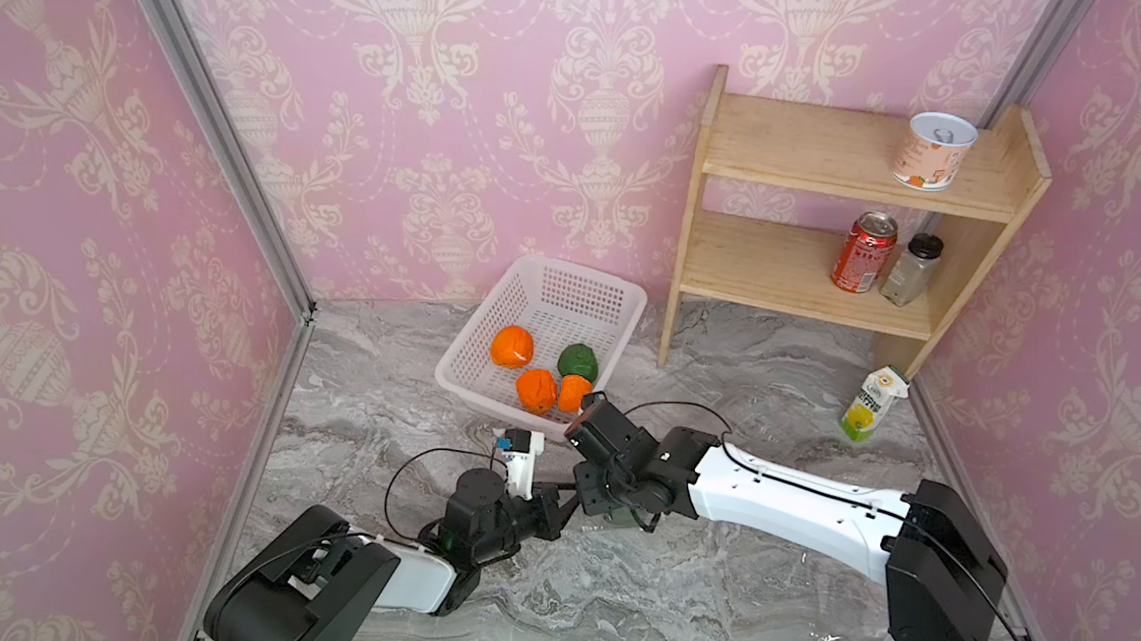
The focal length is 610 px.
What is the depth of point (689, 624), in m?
0.845
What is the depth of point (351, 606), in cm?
47.1
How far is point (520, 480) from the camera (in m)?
0.817
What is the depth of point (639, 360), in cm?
114.7
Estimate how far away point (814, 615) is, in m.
0.847
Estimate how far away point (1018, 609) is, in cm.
90.5
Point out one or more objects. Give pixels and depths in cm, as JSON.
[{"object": "green white juice carton", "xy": [881, 389], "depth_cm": 93.5}, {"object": "red soda can", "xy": [859, 262], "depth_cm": 89.8}, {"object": "glass spice jar", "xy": [905, 283], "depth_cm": 89.8}, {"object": "wooden shelf", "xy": [865, 271], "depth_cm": 90.4}]
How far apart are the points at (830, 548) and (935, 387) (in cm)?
78.4
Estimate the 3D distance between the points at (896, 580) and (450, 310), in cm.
94.7
